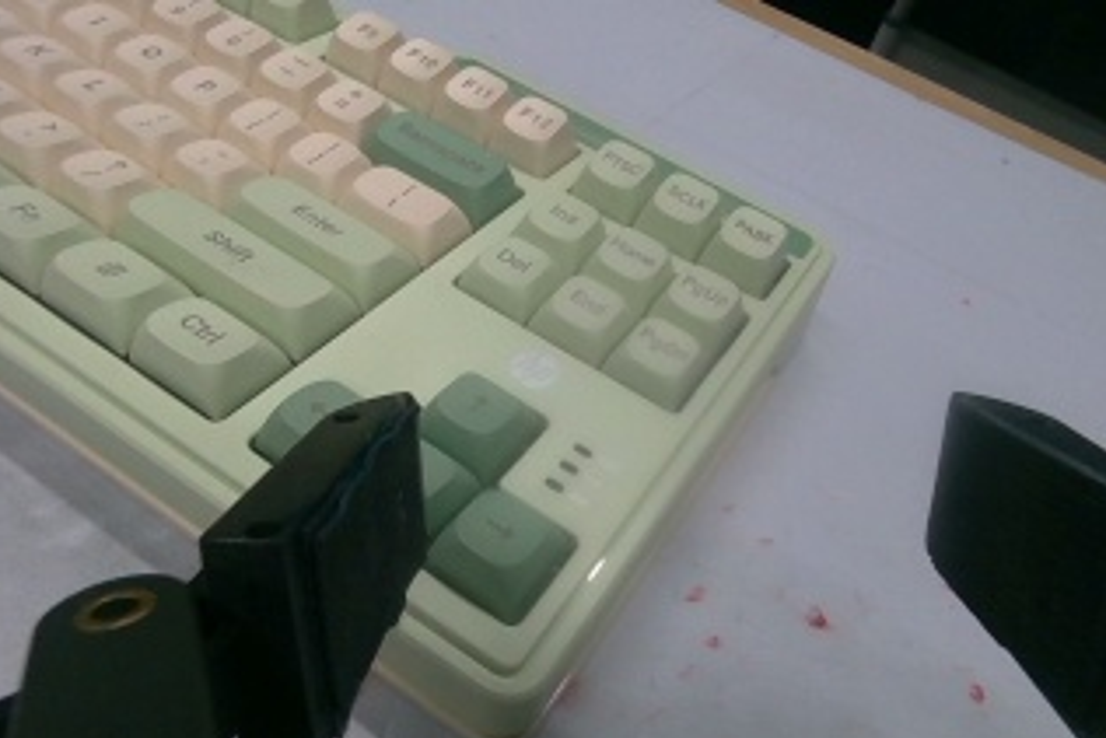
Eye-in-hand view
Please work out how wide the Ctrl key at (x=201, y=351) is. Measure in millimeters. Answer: Approx. 23 mm
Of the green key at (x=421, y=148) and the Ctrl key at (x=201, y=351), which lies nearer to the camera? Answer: The Ctrl key
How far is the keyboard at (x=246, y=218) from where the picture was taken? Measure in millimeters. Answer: Approx. 163 mm
